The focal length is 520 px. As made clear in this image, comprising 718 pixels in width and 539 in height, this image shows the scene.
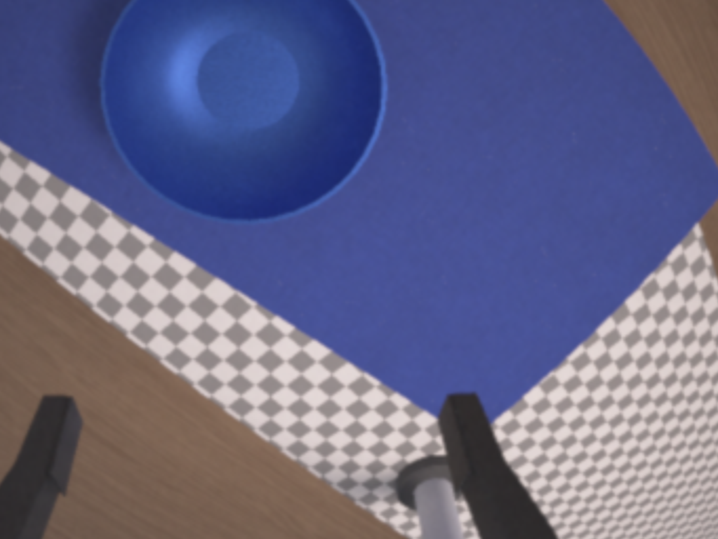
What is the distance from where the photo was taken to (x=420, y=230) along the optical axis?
0.460 m

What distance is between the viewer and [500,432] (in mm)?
587

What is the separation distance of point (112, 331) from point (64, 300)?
0.149 m

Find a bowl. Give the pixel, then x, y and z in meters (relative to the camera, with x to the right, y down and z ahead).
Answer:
(243, 85), at (-0.085, -0.145, 0.384)

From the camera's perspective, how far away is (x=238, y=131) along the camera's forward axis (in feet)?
1.310

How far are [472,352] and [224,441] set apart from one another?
1084 mm

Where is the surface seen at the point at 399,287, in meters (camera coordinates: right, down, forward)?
(0.037, 0.016, 0.484)

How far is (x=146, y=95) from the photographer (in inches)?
14.00

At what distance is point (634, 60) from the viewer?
16.00 inches

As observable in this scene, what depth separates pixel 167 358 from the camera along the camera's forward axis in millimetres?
494

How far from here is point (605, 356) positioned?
55.2 centimetres

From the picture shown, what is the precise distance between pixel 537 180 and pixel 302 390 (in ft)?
1.021

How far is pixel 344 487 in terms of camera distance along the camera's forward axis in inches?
23.80

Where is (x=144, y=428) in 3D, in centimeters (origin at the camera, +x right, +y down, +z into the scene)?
(-60.8, 45.5, 135.4)
